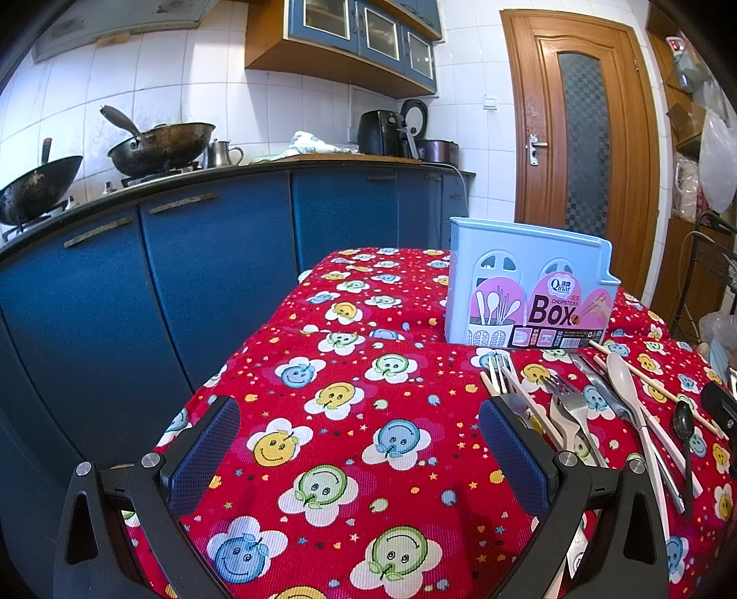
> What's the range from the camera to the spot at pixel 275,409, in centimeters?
18 cm
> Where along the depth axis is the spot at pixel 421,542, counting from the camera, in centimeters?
10 cm
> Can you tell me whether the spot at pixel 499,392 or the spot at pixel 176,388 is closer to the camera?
the spot at pixel 499,392
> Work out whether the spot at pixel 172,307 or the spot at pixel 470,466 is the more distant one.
the spot at pixel 172,307
